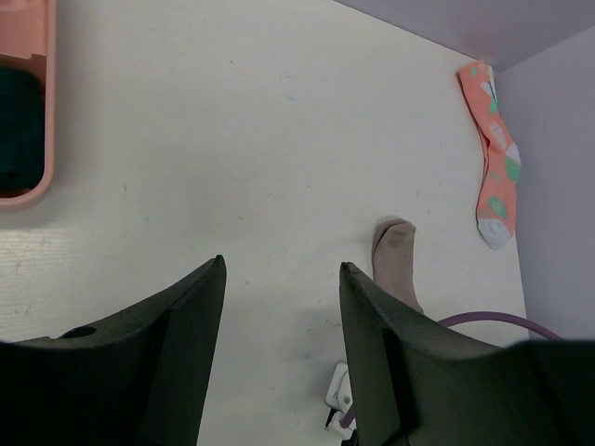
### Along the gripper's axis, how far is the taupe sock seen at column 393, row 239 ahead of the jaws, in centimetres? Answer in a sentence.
Depth-wise, along the approach, the taupe sock seen at column 393, row 239 lies in front of the fingers by 24.0 cm.

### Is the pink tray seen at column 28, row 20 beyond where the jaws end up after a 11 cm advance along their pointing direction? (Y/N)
Y

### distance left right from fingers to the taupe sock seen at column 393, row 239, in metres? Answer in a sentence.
I need to move sideways to line up with the taupe sock seen at column 393, row 239, and the move is 0.144 m to the right.

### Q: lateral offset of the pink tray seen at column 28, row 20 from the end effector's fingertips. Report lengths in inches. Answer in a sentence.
The lateral offset of the pink tray seen at column 28, row 20 from the gripper fingertips is 9.0 in to the left.

